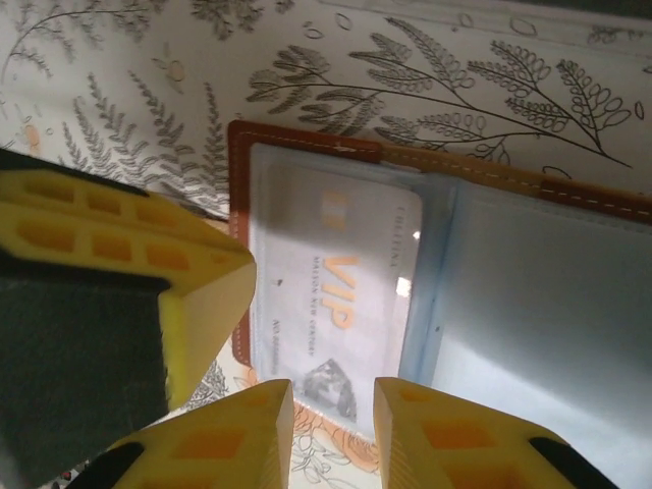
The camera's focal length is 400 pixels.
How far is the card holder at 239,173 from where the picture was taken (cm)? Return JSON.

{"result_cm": 14.3}

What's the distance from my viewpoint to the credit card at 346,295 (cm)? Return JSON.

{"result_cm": 12.7}

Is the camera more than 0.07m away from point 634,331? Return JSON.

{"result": true}

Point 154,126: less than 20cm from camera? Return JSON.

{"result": true}

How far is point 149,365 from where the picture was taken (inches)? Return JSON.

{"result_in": 3.3}

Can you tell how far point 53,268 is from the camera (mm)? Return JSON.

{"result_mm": 69}

